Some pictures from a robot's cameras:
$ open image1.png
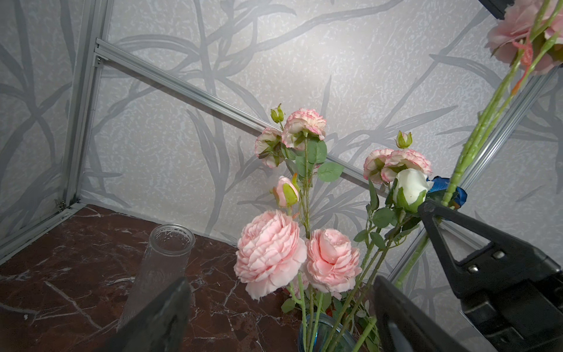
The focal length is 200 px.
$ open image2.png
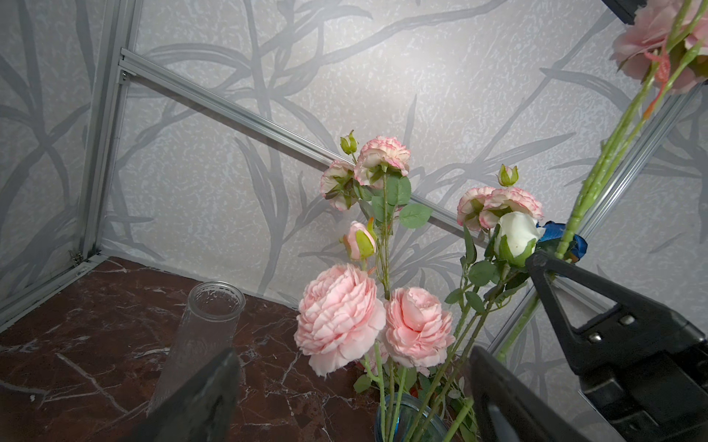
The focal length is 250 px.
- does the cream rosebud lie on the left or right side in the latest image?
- right
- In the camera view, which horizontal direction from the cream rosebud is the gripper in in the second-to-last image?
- left
